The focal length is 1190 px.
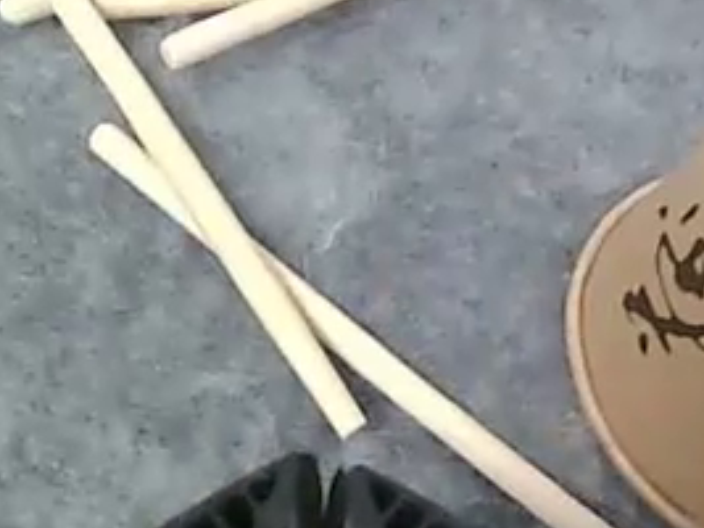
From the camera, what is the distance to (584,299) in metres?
0.183

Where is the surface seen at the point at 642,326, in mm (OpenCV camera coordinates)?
(40, 9, 166)

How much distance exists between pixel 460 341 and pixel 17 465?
0.223ft

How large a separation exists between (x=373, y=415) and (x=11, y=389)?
0.053 metres

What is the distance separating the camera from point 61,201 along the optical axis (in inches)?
7.39

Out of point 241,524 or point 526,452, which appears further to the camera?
point 526,452

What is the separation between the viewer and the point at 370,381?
7.09 inches

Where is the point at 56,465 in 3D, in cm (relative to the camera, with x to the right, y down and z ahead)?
(-4.2, 2.9, 17.1)

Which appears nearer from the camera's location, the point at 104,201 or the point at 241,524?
the point at 241,524

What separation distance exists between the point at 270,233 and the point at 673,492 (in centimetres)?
7.2

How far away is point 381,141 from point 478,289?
0.030m

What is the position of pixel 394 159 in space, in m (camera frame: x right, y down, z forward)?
(0.007, -0.017, 0.197)

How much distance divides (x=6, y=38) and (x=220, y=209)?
0.048m

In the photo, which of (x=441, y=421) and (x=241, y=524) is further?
(x=441, y=421)

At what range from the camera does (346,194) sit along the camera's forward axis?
19.3 cm

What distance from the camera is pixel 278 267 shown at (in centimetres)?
18.2

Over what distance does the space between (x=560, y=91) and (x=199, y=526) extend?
116 millimetres

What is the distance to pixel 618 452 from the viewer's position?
178mm

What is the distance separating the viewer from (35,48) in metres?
0.197

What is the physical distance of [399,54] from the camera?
206mm

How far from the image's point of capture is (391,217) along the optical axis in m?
0.193
